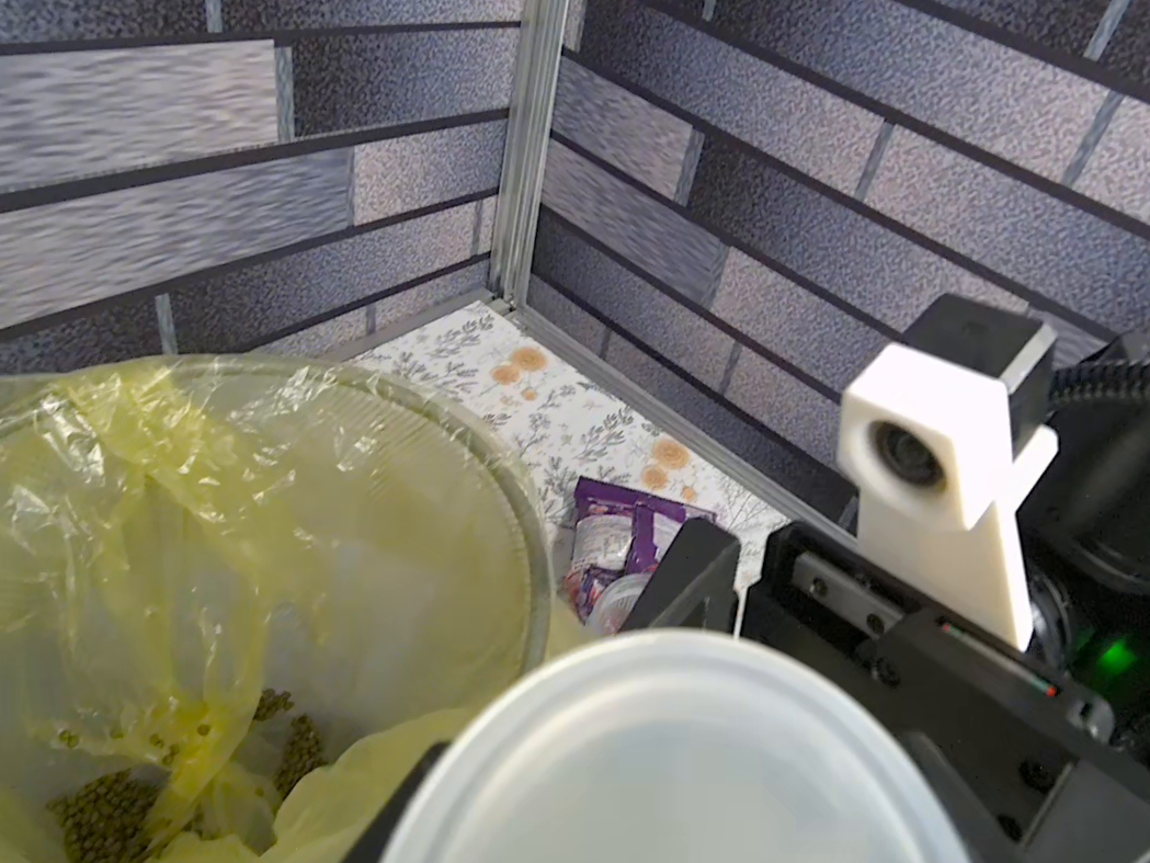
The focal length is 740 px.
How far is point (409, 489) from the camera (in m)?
0.357
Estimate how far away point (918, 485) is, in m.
0.169
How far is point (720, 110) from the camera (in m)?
0.734
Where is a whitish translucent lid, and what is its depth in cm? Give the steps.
Pixel: (673, 836)
Opposite edges: (401, 820), (947, 820)
Size in pixels = 947 − 401 = 546 px
True size ≈ 5.5 cm
Depth = focal length × true size ÷ size in pixels = 740 × 5.5 ÷ 546 = 7.5 cm
